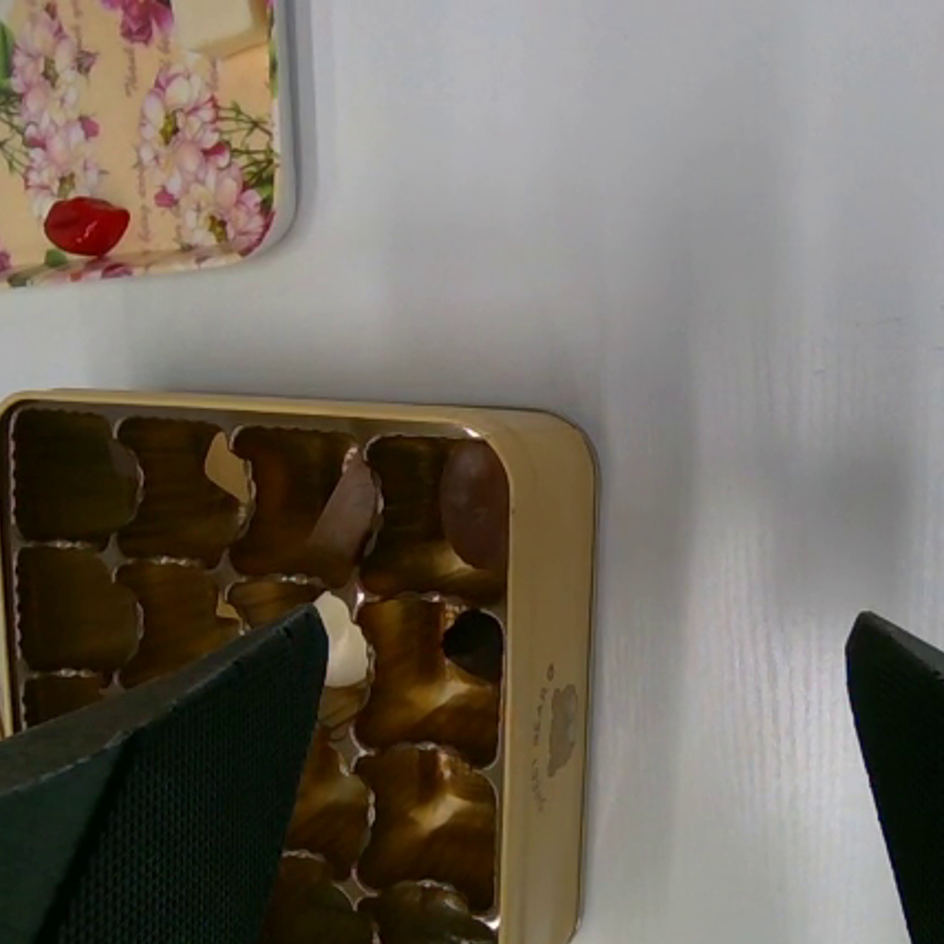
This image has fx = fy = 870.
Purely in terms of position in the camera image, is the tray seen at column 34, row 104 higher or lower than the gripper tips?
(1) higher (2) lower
1
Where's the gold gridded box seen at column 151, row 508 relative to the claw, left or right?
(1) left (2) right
1
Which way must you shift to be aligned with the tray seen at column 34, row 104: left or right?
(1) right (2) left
2
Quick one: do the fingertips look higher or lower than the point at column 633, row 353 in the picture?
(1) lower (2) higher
1
